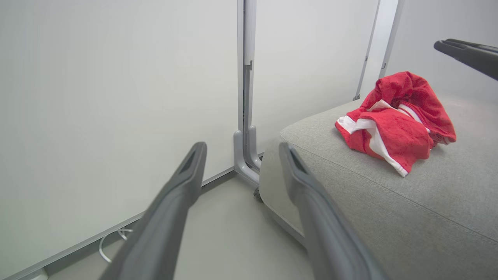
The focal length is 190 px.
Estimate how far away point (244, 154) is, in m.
0.868
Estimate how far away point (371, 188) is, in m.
0.342
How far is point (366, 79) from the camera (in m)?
1.214
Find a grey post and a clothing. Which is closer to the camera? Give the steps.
Grey post: at (245, 97), depth ≈ 74.9 cm
Clothing: at (393, 120), depth ≈ 35.0 cm
Compare the depths: 35.0 < 74.9
Closer: clothing
